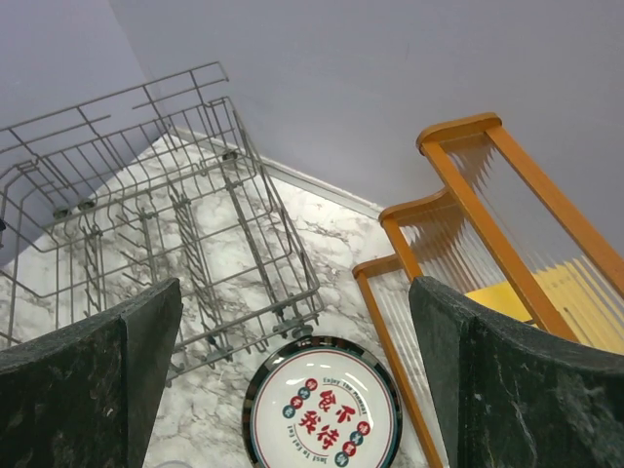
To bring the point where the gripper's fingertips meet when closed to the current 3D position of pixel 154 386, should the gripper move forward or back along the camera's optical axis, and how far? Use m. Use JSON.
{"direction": "back", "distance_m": 0.029}

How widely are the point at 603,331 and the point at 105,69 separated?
3.286 ft

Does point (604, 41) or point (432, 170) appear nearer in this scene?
point (604, 41)

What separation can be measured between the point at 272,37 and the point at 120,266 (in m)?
0.51

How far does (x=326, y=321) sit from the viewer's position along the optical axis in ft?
2.13

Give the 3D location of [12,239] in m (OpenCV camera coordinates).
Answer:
(-0.629, 0.007, 0.791)

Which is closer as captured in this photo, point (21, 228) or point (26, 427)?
point (26, 427)

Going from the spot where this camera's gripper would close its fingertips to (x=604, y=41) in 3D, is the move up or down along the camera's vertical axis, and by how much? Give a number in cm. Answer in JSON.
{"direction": "up", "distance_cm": 22.2}

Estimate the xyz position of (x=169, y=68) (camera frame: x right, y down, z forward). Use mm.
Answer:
(-326, -376, 857)

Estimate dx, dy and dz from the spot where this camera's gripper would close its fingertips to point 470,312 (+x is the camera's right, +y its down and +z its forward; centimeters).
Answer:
(4.9, 0.2, -4.7)

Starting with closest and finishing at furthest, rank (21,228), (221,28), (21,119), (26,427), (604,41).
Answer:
(26,427) → (604,41) → (221,28) → (21,119) → (21,228)

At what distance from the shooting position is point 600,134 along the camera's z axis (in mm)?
465

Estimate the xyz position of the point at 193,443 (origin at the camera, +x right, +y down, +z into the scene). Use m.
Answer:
(-0.175, 0.302, 0.554)

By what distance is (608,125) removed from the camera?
17.83 inches

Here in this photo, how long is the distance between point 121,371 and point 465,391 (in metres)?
0.09

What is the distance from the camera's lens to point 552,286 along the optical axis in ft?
1.52

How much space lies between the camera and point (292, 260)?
0.72 m

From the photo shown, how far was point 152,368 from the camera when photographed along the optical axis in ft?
0.39

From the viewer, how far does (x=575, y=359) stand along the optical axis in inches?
2.61

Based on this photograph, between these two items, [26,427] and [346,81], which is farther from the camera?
[346,81]

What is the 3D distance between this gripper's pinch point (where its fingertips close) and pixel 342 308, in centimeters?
52.5

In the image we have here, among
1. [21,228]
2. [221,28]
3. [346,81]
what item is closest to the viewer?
[346,81]

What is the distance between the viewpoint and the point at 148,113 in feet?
3.19

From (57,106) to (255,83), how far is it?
16.45 inches

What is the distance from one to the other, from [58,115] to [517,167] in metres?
0.85

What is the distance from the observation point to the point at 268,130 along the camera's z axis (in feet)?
2.70

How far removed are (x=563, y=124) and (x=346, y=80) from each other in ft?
1.03
